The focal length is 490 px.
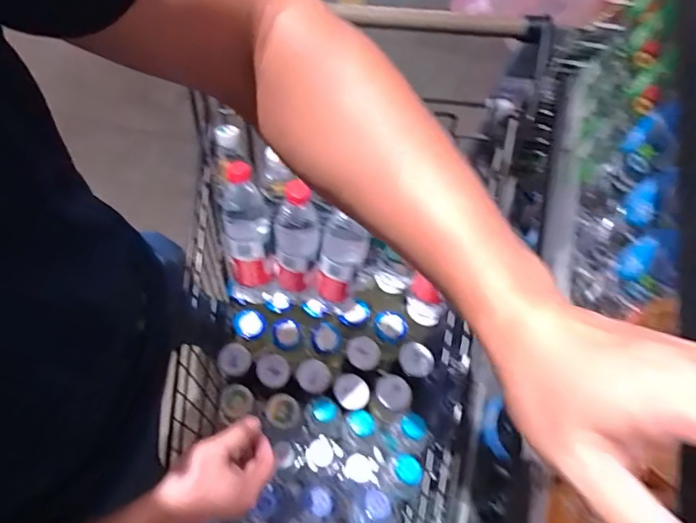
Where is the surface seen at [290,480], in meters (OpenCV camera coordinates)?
(-0.078, 0.295, 0.661)

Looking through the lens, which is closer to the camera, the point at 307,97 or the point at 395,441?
the point at 307,97

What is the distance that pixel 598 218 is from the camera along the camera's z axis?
0.584m

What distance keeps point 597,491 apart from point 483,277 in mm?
102

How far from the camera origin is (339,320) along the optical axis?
78.9 centimetres

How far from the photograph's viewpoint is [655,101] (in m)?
0.504

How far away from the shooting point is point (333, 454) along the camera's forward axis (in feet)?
2.272

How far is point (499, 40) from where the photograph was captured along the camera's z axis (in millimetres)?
650

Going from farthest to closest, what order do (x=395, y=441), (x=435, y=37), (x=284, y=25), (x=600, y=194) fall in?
1. (x=395, y=441)
2. (x=435, y=37)
3. (x=600, y=194)
4. (x=284, y=25)

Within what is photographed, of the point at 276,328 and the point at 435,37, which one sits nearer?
the point at 435,37

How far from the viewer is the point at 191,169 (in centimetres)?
159.8

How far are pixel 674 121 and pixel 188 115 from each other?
1336mm

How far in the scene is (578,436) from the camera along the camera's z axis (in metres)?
0.208

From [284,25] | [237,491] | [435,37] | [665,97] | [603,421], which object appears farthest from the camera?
[435,37]

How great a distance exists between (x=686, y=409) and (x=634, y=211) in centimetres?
34.6

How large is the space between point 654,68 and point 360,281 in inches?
18.34

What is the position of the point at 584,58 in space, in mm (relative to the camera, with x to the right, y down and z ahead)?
(315, -272, 696)

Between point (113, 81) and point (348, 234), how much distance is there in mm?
1150

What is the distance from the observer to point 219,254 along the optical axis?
0.778 m

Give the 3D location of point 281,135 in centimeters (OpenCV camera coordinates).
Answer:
(-4.1, -7.7, 29.8)

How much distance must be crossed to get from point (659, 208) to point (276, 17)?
1.213 ft

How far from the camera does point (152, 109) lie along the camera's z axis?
4.936 ft
